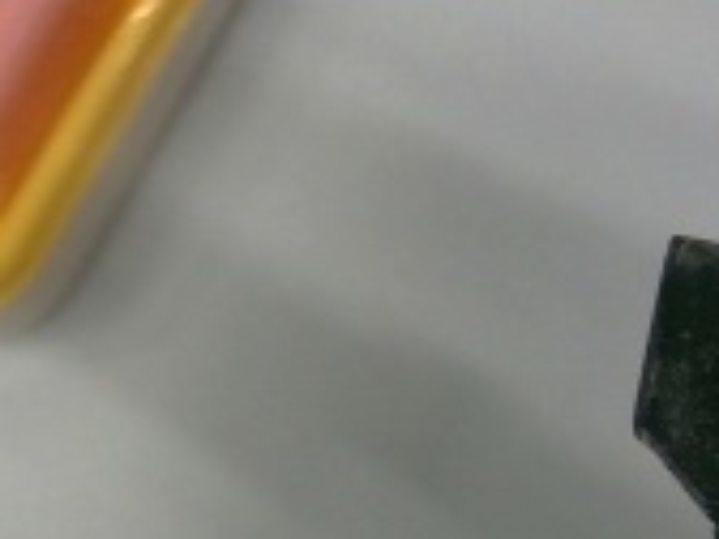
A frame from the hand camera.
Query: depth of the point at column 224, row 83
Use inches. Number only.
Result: 8.5
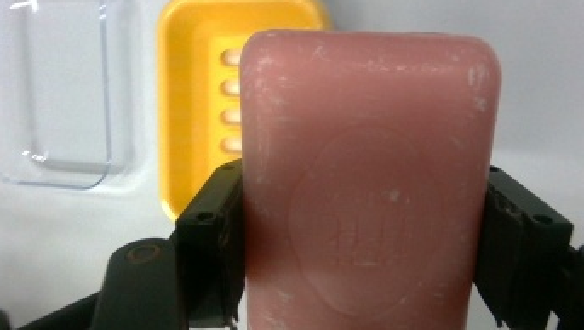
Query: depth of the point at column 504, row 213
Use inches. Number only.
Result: 2.8
